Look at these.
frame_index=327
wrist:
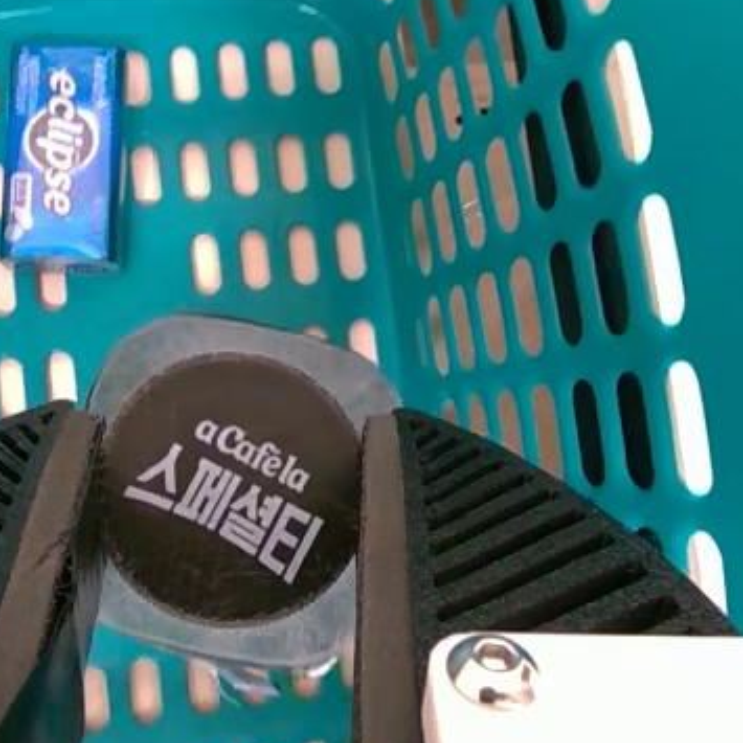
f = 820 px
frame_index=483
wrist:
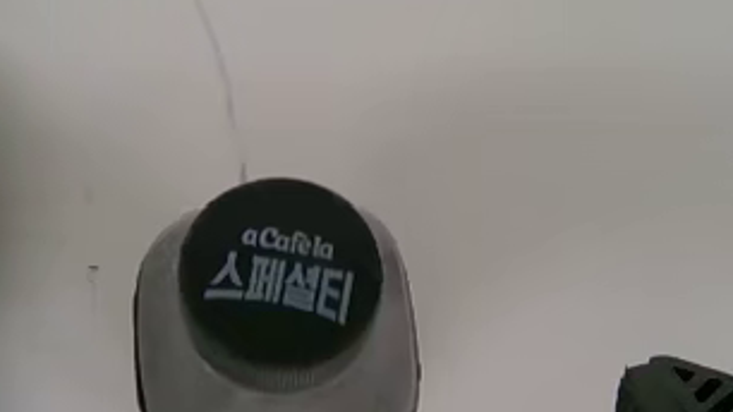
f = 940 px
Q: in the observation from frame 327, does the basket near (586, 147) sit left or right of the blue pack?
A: right
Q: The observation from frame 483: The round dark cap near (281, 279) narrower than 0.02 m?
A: no
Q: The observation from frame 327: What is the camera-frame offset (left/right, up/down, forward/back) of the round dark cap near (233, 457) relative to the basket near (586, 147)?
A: 0.074 m to the left, 0.061 m down, 0.068 m back
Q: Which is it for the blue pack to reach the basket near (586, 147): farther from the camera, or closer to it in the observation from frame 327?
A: closer
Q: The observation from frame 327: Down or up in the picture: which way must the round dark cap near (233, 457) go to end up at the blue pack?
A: up
